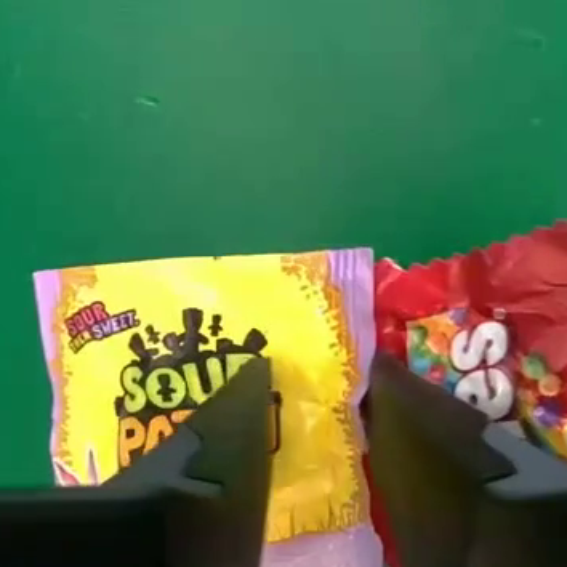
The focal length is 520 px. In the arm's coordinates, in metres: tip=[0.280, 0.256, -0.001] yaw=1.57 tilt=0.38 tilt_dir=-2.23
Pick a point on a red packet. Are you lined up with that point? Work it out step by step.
Red packet: at (556, 361)
Spot straight below the gripper: (327, 378)
Offset right in the picture ≈ 0.041 m
Offset up in the picture ≈ 0.009 m
Picture right, in the arm's axes = (cos(yaw), sin(yaw)) = (cos(1.57), sin(1.57)) = (0.001, 1.000)
Picture up, in the arm's axes = (-sin(yaw), cos(yaw)) = (-1.000, 0.001)
Move = offset right × picture right + offset up × picture up = 0.041 × (0.001, 1.000) + 0.009 × (-1.000, 0.001) = (-0.009, 0.041) m
New position = tip + move = (0.280, 0.256) + (-0.009, 0.041) = (0.271, 0.297) m
Distance to move = √((-0.009)² + 0.041²) = 0.042 m
Lined up (within 0.02 m)? 0.042 ≥ 0.02, so no
